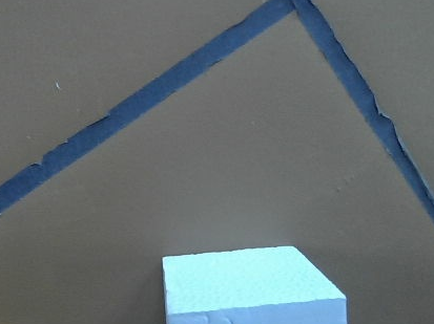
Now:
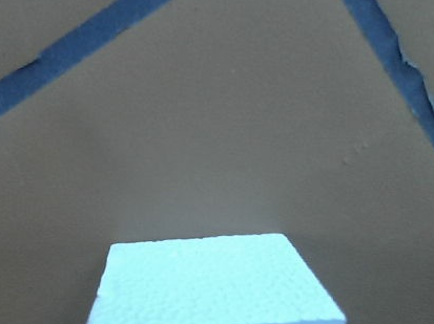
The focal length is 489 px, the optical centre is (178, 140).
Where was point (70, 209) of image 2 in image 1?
[131, 229]
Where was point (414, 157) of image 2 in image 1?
[390, 185]
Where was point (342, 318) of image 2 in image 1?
[343, 297]
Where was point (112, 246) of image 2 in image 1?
[164, 258]
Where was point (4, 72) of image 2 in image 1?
[81, 126]
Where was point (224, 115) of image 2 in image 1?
[247, 156]
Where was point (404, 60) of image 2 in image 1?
[379, 112]
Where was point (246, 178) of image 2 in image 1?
[264, 203]
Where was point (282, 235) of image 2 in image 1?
[292, 247]
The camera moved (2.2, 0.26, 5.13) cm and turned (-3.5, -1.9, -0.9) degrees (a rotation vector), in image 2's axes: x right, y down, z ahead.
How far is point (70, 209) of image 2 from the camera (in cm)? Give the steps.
Match in image 1: (131, 229)
Lens distortion: small
With the camera's turn undone = (131, 229) rotated by (3.5, 1.9, 0.9) degrees = (147, 198)
Shift in x = 147 − 70 = 77 px
Pixels from centre = 147 − 178 = -31 px
Depth = (focal length × move right − pixels from centre × move ahead) / shift = (489 × 2.2 − (-31) × 5.13) / 77 = (1075.8 − (-159.03)) / 77 = 1234.83 / 77 = 16.0 cm
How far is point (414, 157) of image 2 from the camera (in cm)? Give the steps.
Match in image 1: (390, 185)
Lens distortion: small
With the camera's turn undone = (390, 185) rotated by (3.5, 1.9, 0.9) degrees = (408, 159)
Shift in x = 408 − 414 = -6 px, too small to triangulate
Depth ≈ 16.6 cm
